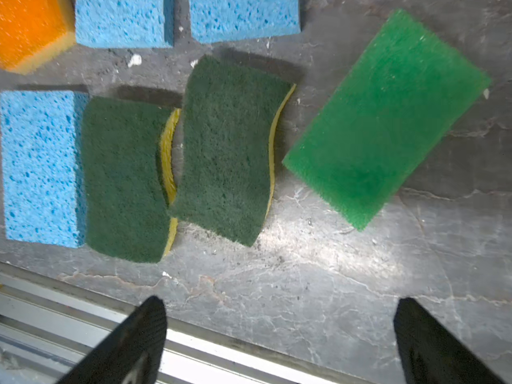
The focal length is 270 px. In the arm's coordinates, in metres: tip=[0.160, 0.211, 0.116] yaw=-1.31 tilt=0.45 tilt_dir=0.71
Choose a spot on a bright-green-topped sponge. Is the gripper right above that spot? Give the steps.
Bright-green-topped sponge: pixel (385, 121)
Going straight down, the gripper lands at: (309, 217)
Offset right in the image ≈ 0.049 m
Offset up in the image ≈ 0.064 m
Image right, in the arm's axes = (cos(yaw), sin(yaw)) = (cos(-1.31), sin(-1.31)) = (0.258, -0.966)
Image up, in the arm's axes = (-sin(yaw), cos(yaw)) = (0.966, 0.258)
Move = offset right × image right + offset up × image up = 0.049 × (0.258, -0.966) + 0.064 × (0.966, 0.258) = (0.074, -0.031) m
Target = tip + move = (0.160, 0.211) + (0.074, -0.031) = (0.234, 0.180) m
Length of the move = √(0.074² + (-0.031)²) = 0.080 m
Lined up (within 0.02 m)? 0.080 ≥ 0.02, so no
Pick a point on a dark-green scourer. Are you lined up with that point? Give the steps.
Dark-green scourer: pixel (229, 150)
Going straight down, the gripper lands at: (309, 217)
Offset right in the image ≈ -0.052 m
Offset up in the image ≈ 0.047 m
Image right, in the arm's axes = (cos(yaw), sin(yaw)) = (cos(-1.31), sin(-1.31)) = (0.258, -0.966)
Image up, in the arm's axes = (-sin(yaw), cos(yaw)) = (0.966, 0.258)
Move = offset right × image right + offset up × image up = -0.052 × (0.258, -0.966) + 0.047 × (0.966, 0.258) = (0.032, 0.062) m
Target = tip + move = (0.160, 0.211) + (0.032, 0.062) = (0.192, 0.273) m
Length of the move = √(0.032² + 0.062²) = 0.070 m
Lined up (within 0.02 m)? 0.070 ≥ 0.02, so no
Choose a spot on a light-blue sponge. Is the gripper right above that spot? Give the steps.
Light-blue sponge: pixel (41, 167)
Going straight down, the gripper lands at: (309, 217)
Offset right in the image ≈ -0.220 m
Offset up in the image ≈ 0.033 m
Image right, in the arm's axes = (cos(yaw), sin(yaw)) = (cos(-1.31), sin(-1.31)) = (0.258, -0.966)
Image up, in the arm's axes = (-sin(yaw), cos(yaw)) = (0.966, 0.258)
Move = offset right × image right + offset up × image up = -0.220 × (0.258, -0.966) + 0.033 × (0.966, 0.258) = (-0.025, 0.221) m
Target = tip + move = (0.160, 0.211) + (-0.025, 0.221) = (0.135, 0.432) m
Length of the move = √((-0.025)² + 0.221²) = 0.222 m
Lined up (within 0.02 m)? 0.222 ≥ 0.02, so no
